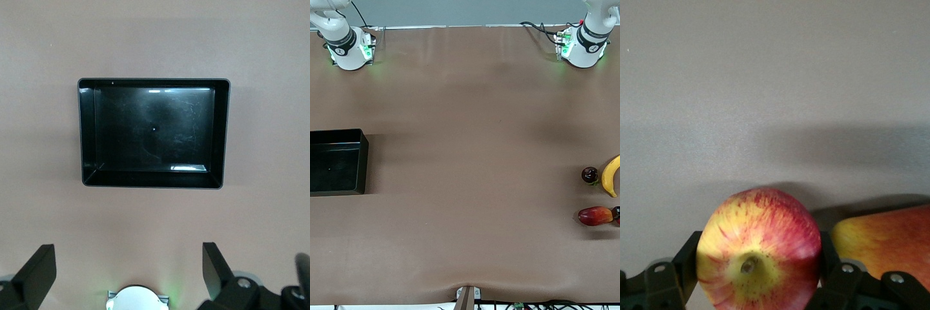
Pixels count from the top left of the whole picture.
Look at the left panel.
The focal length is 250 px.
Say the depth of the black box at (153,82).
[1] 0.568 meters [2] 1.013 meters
1
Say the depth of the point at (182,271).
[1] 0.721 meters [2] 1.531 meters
1
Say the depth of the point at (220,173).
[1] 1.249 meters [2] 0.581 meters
2
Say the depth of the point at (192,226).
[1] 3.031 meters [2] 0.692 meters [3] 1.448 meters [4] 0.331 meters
2
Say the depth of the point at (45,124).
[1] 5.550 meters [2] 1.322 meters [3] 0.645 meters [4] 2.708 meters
3
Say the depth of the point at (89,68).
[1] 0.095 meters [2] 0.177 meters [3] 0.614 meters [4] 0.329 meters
3
